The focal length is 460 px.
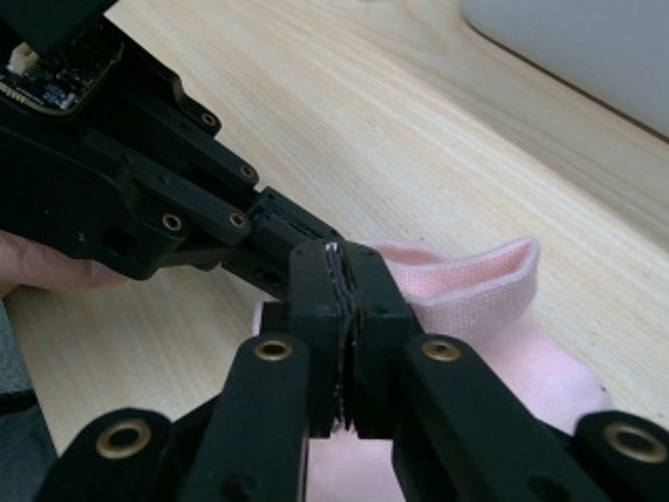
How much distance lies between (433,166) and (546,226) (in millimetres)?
50

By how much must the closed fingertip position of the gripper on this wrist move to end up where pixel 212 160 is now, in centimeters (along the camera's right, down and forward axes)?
(-3.5, -3.4, 2.2)

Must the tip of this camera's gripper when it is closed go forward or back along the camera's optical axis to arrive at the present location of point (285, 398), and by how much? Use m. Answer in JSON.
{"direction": "back", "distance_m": 0.056}

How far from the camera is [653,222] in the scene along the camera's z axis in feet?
0.581

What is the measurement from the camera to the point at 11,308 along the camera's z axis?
0.180 m

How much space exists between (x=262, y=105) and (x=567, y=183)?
0.466 ft

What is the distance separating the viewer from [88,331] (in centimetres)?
17.2

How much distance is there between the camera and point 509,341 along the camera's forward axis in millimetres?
150

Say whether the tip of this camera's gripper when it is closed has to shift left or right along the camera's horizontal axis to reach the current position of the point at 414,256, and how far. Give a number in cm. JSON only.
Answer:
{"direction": "right", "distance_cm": 3.0}

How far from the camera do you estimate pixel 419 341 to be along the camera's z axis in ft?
0.235

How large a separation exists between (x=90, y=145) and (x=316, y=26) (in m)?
0.190

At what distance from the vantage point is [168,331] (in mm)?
170

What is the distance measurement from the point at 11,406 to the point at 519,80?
30.2 centimetres

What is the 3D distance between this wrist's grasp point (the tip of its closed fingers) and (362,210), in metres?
0.082

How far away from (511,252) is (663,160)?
0.103 meters

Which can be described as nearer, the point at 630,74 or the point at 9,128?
the point at 9,128

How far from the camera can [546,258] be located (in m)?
0.174

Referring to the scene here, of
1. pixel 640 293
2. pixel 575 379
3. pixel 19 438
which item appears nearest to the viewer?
pixel 575 379

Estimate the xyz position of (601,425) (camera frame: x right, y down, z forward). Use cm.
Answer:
(3.2, 2.1, 5.9)

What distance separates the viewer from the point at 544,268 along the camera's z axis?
0.562 ft

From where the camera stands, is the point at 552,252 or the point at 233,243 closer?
the point at 233,243

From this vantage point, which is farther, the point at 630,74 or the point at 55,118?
the point at 630,74

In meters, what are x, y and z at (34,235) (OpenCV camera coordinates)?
(-0.073, -0.004, 0.104)

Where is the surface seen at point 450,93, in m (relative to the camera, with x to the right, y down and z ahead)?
(0.054, -0.074, 0.219)

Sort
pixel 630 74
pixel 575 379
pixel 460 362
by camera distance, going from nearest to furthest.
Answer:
pixel 460 362 < pixel 575 379 < pixel 630 74

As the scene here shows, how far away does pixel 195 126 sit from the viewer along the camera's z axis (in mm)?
141

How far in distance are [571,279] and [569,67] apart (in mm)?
98
